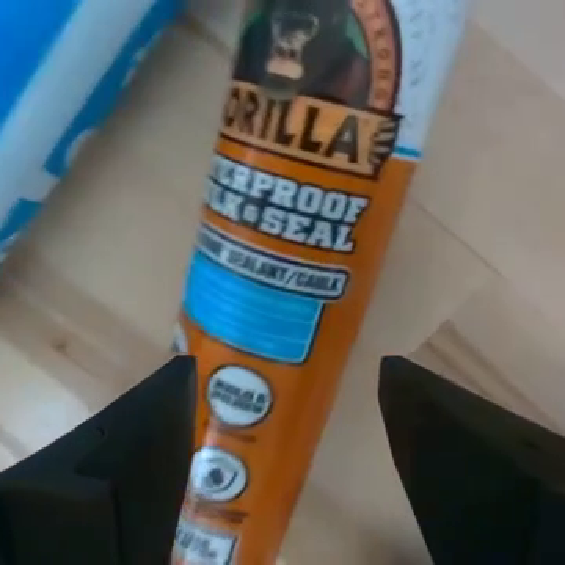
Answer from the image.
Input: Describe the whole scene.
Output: A mostly orange Gorilla sealant tube lies at a slant on a pale wooden surface. Part of a blue-and-white object shows in the upper left corner. Two black gripper fingers reach in from the lower left and lower right.
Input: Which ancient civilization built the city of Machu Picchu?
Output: The Inca built Machu Picchu.
Input: how far ahead of the gripper tips is the orange Gorilla sealant tube at x=277, y=269 along its axis
Output: Estimated 0.5 inches.
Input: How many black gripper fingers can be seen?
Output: Two black gripper fingers can be seen.
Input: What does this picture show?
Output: An orange tube of Gorilla waterproof caulk and seal lies on a light wooden surface between two black gripper fingers, with a blue-and-white object partly in view beside it.
Input: What two moves in the plane normal to the approach direction would put the TCP in line with the orange Gorilla sealant tube at x=277, y=269?
Output: Just 0.1 inches to the left and 0.7 inches up.
